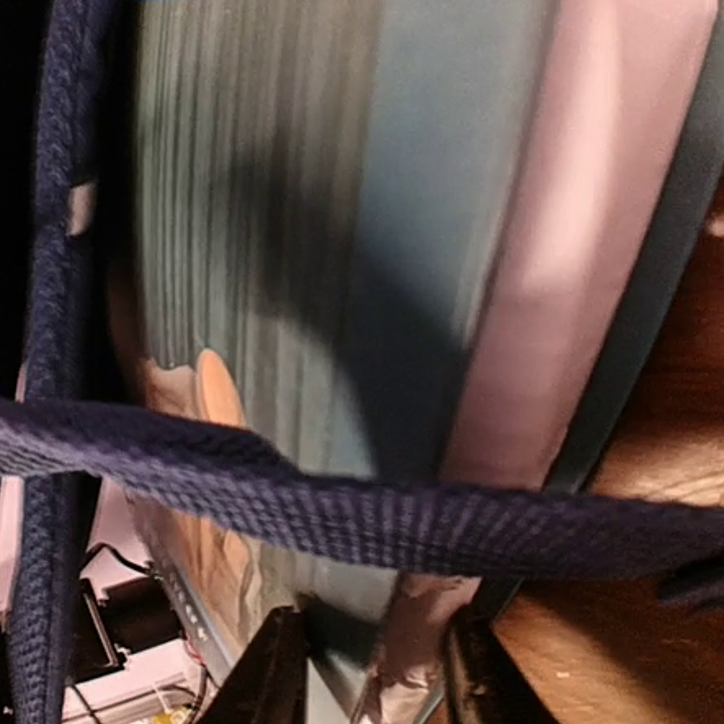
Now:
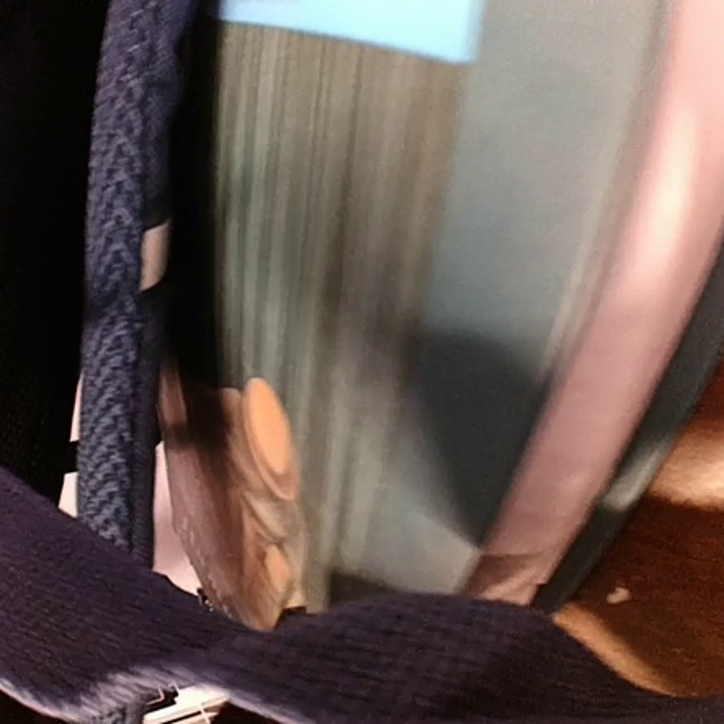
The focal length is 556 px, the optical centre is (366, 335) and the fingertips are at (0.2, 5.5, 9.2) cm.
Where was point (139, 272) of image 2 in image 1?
[68, 219]
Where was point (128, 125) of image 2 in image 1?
[62, 105]
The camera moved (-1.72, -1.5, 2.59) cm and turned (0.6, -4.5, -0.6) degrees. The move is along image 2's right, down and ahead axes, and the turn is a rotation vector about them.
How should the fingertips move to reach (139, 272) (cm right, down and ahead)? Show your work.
Same point in image 1: (68, 219)
Lens distortion: too large to triangulate
Estimated depth ≈ 10.2 cm
Right of the camera ≈ -4.4 cm
Down from the camera ≈ -1.2 cm
From the fingertips = (right, down, depth) - fingertips = (-4.4, -1.2, 10.2) - (0.2, 5.5, 9.2) = (-4.6, -6.7, 1.0) cm
Would the fingertips close on that exact spot? no
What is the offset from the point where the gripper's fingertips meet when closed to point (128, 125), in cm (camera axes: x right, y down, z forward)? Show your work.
Same point in image 1: (62, 105)
Lens distortion: too large to triangulate
Estimated depth ≈ 9.5 cm
Right of the camera ≈ -4.6 cm
Down from the camera ≈ -4.0 cm
From the fingertips = (right, down, depth) - fingertips = (-4.6, -4.0, 9.5) - (0.2, 5.5, 9.2) = (-4.8, -9.5, 0.3) cm
Would the fingertips close on that exact spot? no
